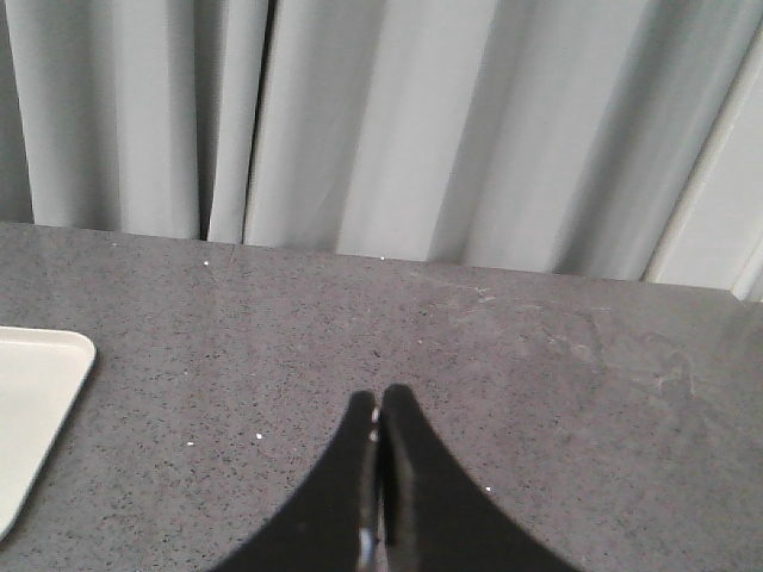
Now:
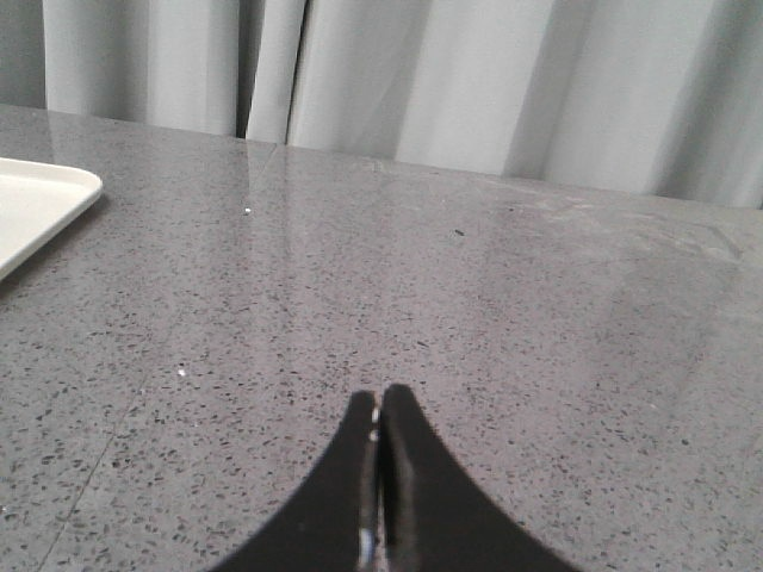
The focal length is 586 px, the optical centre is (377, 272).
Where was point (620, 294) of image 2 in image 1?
[489, 417]
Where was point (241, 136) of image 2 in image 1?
[204, 236]
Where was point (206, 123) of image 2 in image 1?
[174, 225]
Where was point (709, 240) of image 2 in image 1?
[581, 333]
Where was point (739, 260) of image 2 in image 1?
[600, 358]
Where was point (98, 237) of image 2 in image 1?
[96, 403]
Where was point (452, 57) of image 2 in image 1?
[382, 169]
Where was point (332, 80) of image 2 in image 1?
[279, 194]
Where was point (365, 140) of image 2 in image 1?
[311, 232]
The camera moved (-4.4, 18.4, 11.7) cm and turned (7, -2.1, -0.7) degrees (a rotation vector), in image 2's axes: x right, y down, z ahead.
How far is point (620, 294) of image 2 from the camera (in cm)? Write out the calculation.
Match in image 1: (489, 417)
Lens distortion: small
Without the rotation = (489, 417) rotated by (-7, 2.1, 0.7) degrees = (514, 499)
Parallax in y = 499 - 294 = 205 px
Pixels from centre = 499 - 272 = 227 px
Depth = (focal length * move down - pixels from centre * move ahead) / parallax = (586 * 18.4 - 227 * 11.7) / 205 = (10782.4 - 2655.9) / 205 = 8126.5 / 205 = 39.6 cm
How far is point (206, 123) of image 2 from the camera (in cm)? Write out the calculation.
Match in image 1: (174, 225)
Lens distortion: small
Without the rotation = (174, 225) rotated by (-7, 2.1, 0.7) degrees = (198, 295)
Parallax in y = 295 - 123 = 172 px
Pixels from centre = 295 - 272 = 23 px
Depth = (focal length * move down - pixels from centre * move ahead) / parallax = (586 * 18.4 - 23 * 11.7) / 172 = (10782.4 - 269.1) / 172 = 10513.3 / 172 = 61.1 cm
